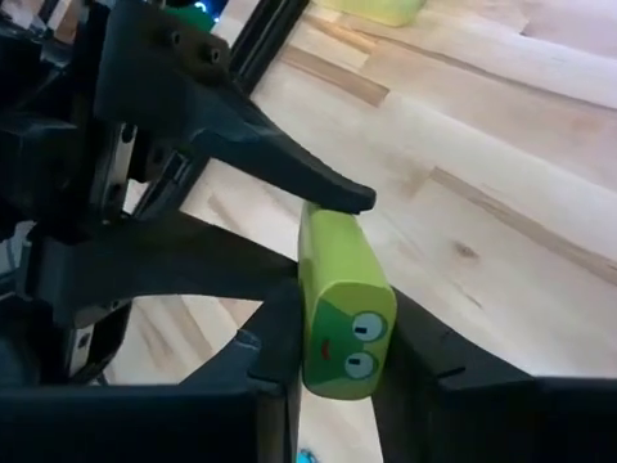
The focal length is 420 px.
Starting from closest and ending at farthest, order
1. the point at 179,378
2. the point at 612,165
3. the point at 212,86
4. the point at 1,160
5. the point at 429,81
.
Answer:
1. the point at 1,160
2. the point at 212,86
3. the point at 612,165
4. the point at 429,81
5. the point at 179,378

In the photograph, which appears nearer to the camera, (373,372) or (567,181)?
(373,372)

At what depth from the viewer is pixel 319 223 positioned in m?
0.11

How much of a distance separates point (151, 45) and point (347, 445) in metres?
0.35

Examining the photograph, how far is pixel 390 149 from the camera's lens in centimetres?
41.2

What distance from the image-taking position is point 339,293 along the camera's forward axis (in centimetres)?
7.3

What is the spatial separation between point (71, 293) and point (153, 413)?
0.338ft

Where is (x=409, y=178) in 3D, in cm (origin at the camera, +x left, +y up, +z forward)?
(-9.4, 5.0, 39.2)

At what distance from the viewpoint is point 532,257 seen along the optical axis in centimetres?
31.5

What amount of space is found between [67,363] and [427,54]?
0.40 meters

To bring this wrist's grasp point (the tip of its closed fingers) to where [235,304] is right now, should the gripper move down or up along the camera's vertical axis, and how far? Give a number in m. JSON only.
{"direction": "down", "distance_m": 0.066}

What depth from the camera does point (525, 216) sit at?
1.065 feet

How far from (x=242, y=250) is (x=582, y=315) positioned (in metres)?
0.26

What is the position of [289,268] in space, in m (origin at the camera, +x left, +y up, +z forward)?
(0.006, -0.011, 0.129)

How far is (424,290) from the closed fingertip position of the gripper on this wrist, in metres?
0.27

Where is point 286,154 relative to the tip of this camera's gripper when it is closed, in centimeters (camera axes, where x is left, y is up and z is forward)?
(1.4, 3.9, 0.4)

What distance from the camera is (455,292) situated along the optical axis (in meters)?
0.34

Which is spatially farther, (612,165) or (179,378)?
(179,378)

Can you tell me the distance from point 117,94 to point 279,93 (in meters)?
0.45

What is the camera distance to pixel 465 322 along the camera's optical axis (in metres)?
0.33

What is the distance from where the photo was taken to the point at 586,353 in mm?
281

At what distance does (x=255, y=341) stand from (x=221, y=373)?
0.036 ft

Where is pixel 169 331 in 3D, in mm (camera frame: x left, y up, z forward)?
(183, -130, 545)

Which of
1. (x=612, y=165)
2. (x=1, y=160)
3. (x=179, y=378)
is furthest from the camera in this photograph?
(x=179, y=378)

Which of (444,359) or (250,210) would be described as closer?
(444,359)

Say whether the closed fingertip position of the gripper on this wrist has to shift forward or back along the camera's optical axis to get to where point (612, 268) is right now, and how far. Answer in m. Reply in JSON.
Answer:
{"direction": "forward", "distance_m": 0.175}

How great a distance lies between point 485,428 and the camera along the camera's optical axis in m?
0.05
